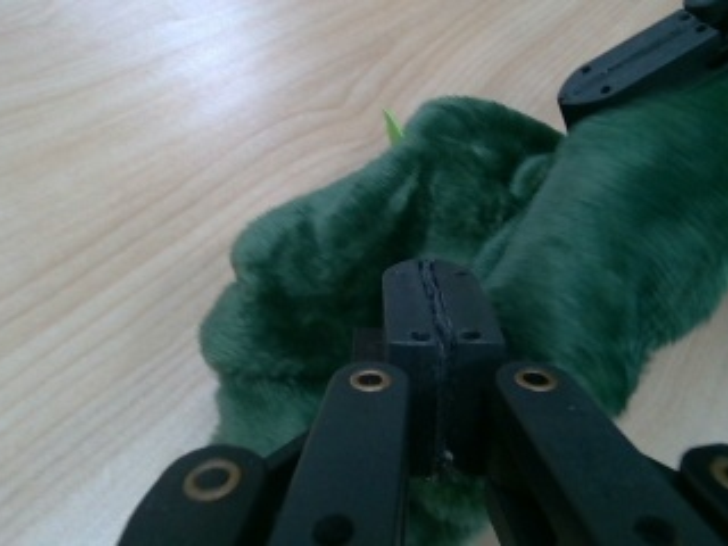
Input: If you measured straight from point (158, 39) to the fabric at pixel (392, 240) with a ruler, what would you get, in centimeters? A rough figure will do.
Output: 21 cm.
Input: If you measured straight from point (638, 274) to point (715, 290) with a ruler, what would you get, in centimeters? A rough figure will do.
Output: 3 cm.
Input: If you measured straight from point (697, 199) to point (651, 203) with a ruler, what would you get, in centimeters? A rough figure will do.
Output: 1 cm.
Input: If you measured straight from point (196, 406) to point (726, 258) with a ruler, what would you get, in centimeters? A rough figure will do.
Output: 16 cm.
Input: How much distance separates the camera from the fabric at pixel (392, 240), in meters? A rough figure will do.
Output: 0.15 m.
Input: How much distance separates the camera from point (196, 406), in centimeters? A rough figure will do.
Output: 17 cm.
